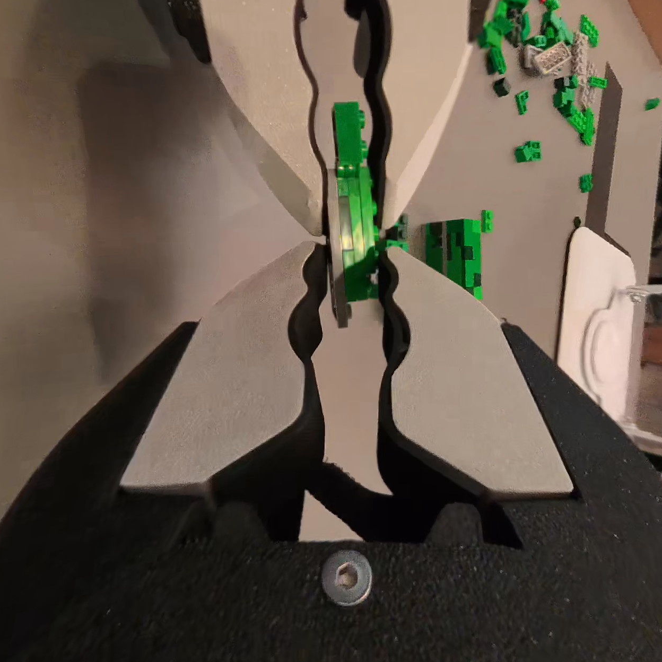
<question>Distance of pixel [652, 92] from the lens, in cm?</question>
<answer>48.6 cm</answer>
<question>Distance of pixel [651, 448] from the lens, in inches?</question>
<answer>102.0 in</answer>
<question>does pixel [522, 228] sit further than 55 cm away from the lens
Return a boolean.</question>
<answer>false</answer>
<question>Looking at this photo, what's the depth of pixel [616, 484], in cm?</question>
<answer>6.5 cm</answer>
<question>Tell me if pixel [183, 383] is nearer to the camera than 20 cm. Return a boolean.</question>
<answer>true</answer>
